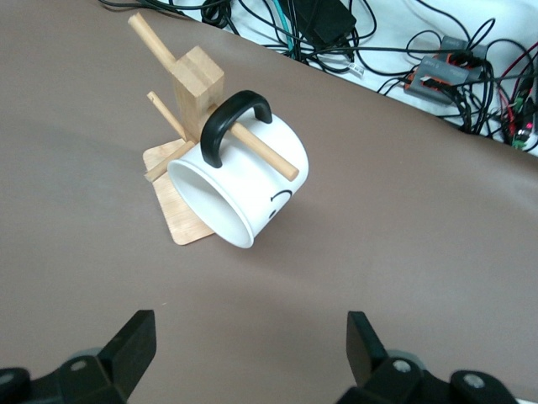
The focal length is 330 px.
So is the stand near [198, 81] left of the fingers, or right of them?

Left, judging by the image.

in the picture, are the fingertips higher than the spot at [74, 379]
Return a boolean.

True.

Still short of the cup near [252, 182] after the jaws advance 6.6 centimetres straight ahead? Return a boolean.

True

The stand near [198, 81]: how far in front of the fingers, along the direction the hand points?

About 48 millimetres.

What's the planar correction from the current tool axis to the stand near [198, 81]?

Move the gripper 35 millimetres left and 135 millimetres up.

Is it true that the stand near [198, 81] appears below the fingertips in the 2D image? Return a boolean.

False.

